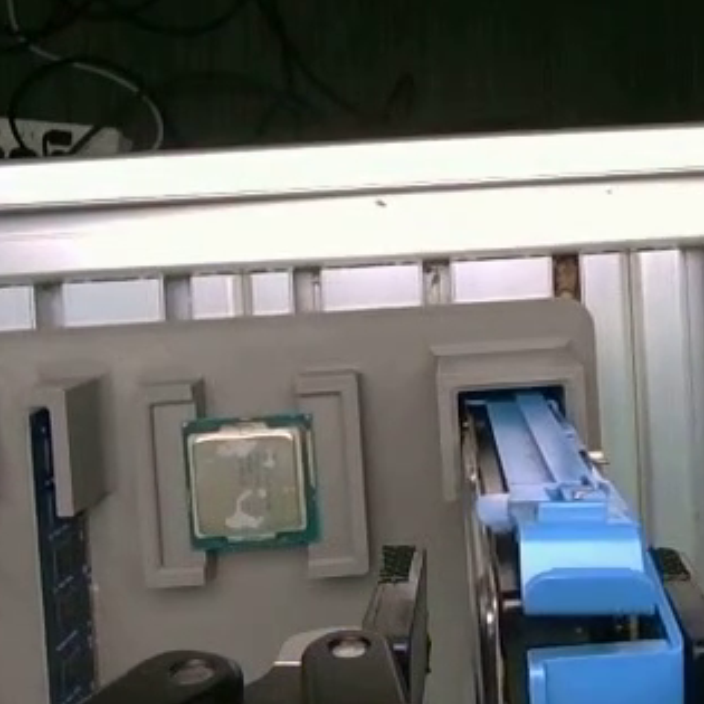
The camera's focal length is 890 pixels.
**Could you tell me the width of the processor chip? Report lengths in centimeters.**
The processor chip: about 3.5 cm.

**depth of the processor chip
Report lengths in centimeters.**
About 25.3 cm from the camera.

